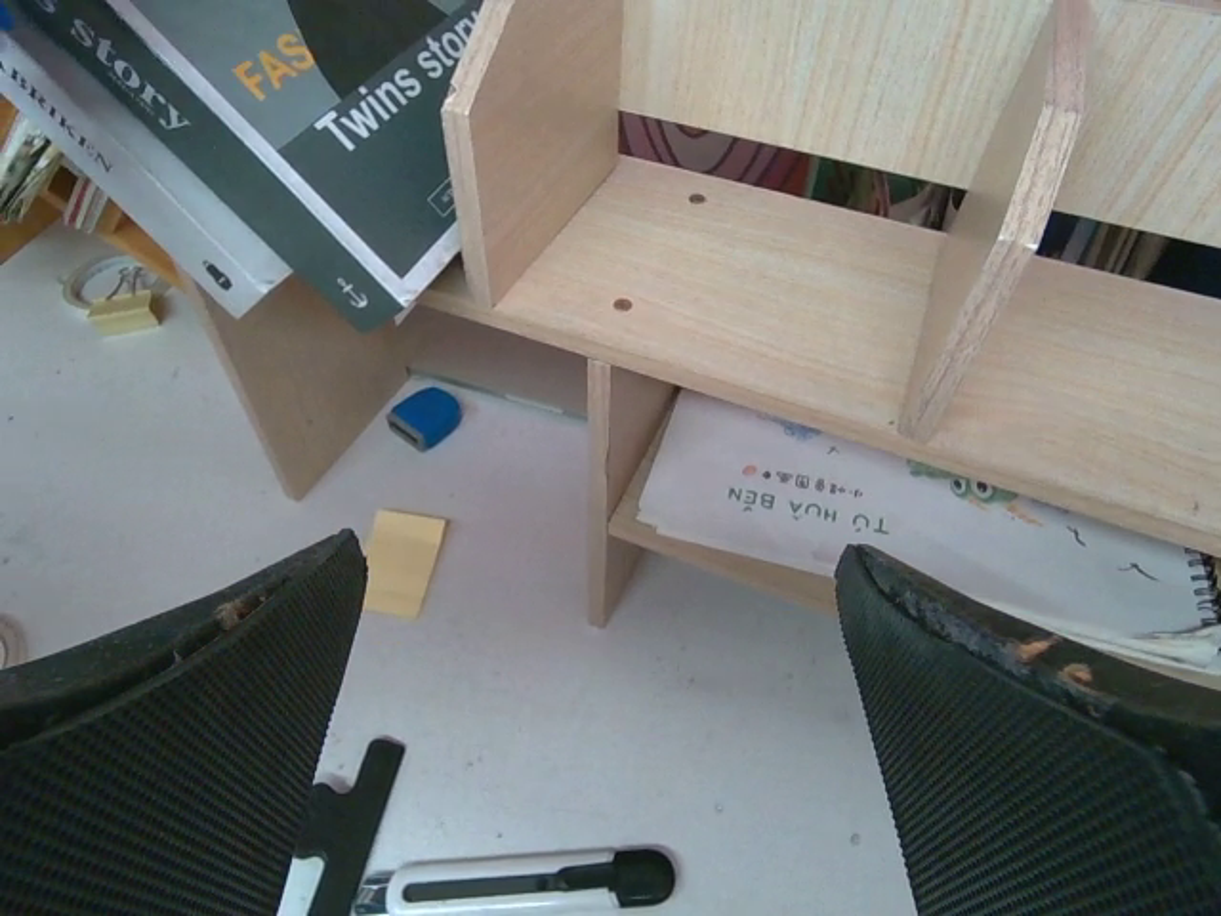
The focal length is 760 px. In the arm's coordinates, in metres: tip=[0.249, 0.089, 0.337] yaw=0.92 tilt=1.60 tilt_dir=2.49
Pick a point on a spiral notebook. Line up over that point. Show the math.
Spiral notebook: pixel (745, 481)
Going straight down, the gripper lands at: (593, 912)
Offset right in the picture ≈ 0.078 m
Offset up in the picture ≈ 0.180 m
Picture right, in the arm's axes = (cos(yaw), sin(yaw)) = (cos(0.92), sin(0.92)) = (0.606, 0.796)
Picture up, in the arm's axes = (-sin(yaw), cos(yaw)) = (-0.796, 0.606)
Move = offset right × picture right + offset up × picture up = 0.078 × (0.606, 0.796) + 0.180 × (-0.796, 0.606) = (-0.096, 0.171) m
Target = tip + move = (0.249, 0.089) + (-0.096, 0.171) = (0.153, 0.260) m
Length of the move = √((-0.096)² + 0.171²) = 0.196 m
Lined up before the move (within 0.02 m)? 0.196 ≥ 0.02, so no
